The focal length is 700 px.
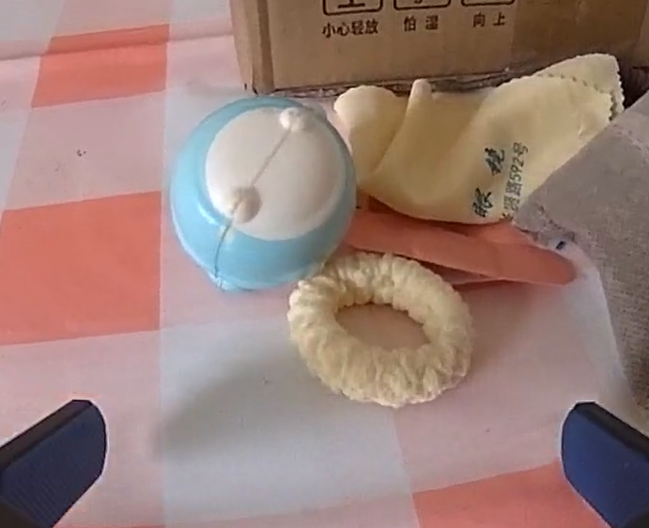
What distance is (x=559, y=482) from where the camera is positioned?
0.15 m

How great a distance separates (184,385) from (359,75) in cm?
13.2

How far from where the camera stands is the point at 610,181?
7.14 inches

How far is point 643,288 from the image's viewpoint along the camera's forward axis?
0.17 metres

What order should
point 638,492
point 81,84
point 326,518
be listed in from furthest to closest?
point 81,84 > point 326,518 > point 638,492

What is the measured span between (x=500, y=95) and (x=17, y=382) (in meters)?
0.17

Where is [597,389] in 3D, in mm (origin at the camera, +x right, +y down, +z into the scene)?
(70, 33, 169)

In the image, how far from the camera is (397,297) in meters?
0.18

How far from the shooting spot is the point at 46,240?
0.684 feet

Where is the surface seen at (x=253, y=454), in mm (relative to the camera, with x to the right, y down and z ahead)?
(-17, 45, 161)

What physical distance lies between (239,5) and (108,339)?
0.12 metres

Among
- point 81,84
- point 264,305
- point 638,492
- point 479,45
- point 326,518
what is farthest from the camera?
point 81,84

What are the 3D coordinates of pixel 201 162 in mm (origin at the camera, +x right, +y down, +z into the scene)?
(-28, -23, 157)

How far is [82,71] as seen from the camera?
271 mm

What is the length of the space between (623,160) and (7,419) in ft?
0.60

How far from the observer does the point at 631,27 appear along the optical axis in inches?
9.59

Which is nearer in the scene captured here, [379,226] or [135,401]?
[135,401]

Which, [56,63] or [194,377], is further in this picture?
[56,63]

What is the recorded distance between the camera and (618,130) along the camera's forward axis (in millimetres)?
193

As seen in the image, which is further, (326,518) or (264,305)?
(264,305)

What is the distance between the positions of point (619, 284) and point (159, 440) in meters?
0.12

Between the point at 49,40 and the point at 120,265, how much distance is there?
148mm

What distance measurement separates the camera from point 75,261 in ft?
0.67
